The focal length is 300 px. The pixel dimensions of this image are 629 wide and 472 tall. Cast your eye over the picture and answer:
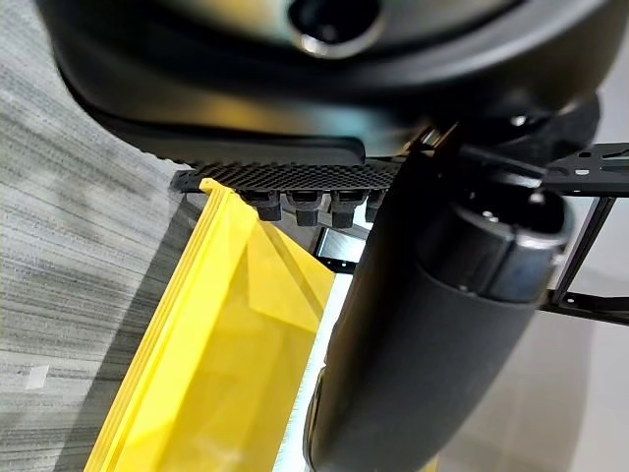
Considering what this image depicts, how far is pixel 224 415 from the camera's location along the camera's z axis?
63.1 centimetres

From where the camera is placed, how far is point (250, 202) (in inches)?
6.28

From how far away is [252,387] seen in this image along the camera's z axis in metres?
0.682

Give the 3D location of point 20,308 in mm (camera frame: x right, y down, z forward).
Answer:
(-525, 95, 498)

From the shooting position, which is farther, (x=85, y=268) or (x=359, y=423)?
(x=85, y=268)

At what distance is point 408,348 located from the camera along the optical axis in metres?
0.064

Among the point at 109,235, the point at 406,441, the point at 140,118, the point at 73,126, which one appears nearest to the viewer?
the point at 140,118

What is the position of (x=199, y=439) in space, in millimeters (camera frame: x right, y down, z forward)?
(-257, 367, 587)

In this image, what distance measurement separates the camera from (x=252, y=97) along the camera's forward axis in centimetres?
4.9

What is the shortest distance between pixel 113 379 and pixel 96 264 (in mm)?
252

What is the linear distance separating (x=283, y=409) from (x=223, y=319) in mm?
354

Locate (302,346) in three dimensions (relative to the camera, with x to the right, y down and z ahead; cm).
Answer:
(-7.4, 25.5, 79.8)

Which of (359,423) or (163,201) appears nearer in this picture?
(359,423)

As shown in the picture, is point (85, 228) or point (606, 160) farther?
point (85, 228)

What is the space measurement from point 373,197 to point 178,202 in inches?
25.64

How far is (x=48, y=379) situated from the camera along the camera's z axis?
0.544 metres

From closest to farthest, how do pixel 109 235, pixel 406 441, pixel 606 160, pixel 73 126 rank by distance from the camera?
1. pixel 406 441
2. pixel 606 160
3. pixel 73 126
4. pixel 109 235

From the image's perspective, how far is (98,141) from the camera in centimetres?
54.6

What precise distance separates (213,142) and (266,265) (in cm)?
61.3

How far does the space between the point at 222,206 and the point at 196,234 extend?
0.074 metres

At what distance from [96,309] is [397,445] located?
27.74 inches

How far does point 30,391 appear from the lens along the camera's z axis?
1.723 feet

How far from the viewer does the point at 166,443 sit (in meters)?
0.534
